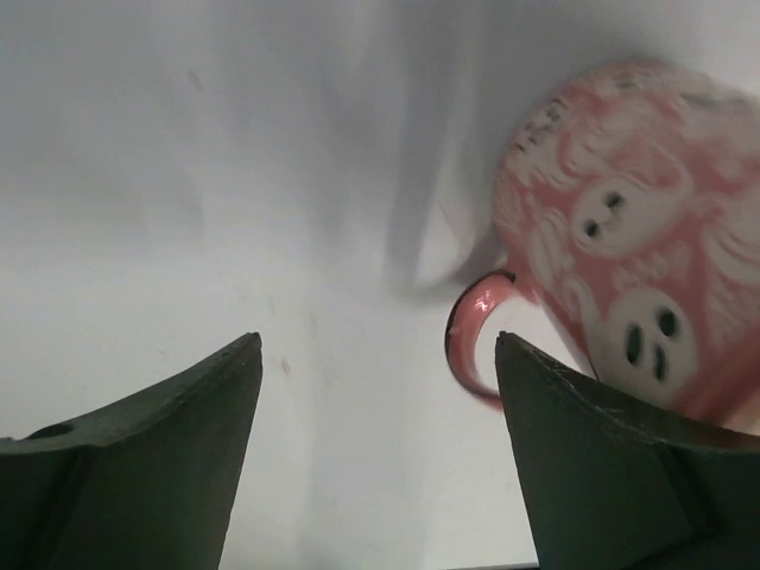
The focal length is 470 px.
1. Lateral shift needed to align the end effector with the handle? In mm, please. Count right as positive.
49
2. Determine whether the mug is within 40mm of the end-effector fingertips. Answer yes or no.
no
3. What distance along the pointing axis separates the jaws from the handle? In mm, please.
46
